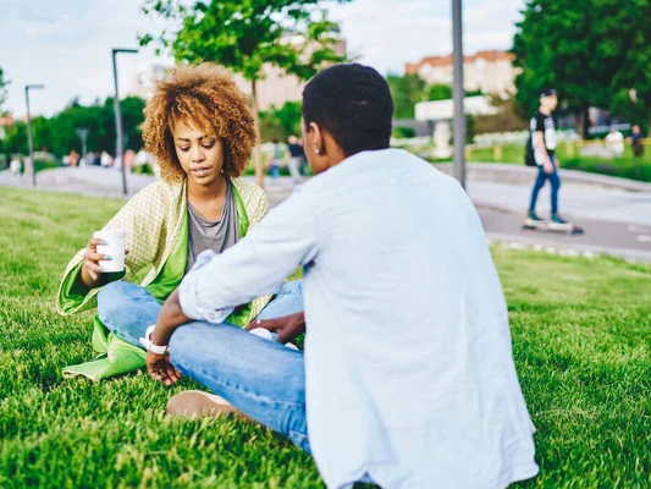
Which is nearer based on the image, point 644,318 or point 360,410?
point 360,410

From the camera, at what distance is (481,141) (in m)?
42.9

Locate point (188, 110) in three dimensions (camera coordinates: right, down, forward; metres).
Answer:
(-0.61, -0.60, 3.20)

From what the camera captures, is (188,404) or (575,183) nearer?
(188,404)

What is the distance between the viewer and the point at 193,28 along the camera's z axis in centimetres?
1199

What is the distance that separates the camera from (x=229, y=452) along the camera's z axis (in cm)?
229

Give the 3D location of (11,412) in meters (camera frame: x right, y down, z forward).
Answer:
(-1.11, 0.59, 2.54)

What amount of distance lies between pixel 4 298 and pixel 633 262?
679 centimetres

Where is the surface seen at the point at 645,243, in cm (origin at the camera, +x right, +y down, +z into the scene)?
(422, -1, 944)

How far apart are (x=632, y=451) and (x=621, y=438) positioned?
0.32ft

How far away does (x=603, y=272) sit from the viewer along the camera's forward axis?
303 inches

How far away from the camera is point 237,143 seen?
343cm

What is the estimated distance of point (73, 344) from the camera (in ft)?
11.8

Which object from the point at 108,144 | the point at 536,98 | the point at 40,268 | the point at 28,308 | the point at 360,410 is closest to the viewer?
the point at 360,410

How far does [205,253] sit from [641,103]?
44.8 metres

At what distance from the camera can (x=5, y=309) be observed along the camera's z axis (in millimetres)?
4306

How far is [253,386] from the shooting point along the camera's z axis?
2206 millimetres

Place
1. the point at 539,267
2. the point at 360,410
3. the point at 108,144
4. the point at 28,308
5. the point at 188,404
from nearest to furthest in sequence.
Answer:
the point at 360,410 → the point at 188,404 → the point at 28,308 → the point at 539,267 → the point at 108,144

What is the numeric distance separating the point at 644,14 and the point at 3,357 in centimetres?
4501

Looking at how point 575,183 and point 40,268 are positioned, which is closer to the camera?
point 40,268

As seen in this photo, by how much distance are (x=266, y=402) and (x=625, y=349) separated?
2.75 m

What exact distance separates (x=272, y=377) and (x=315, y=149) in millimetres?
699

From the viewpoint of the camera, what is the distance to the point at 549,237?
998 centimetres
